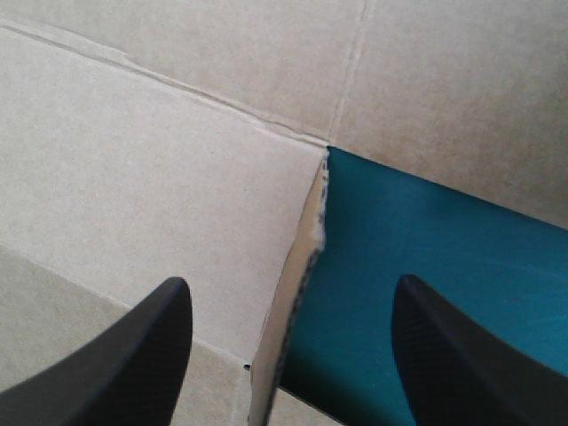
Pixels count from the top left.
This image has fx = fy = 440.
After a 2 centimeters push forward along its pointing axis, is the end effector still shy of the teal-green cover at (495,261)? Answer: Yes.
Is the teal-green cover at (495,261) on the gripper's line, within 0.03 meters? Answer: No.
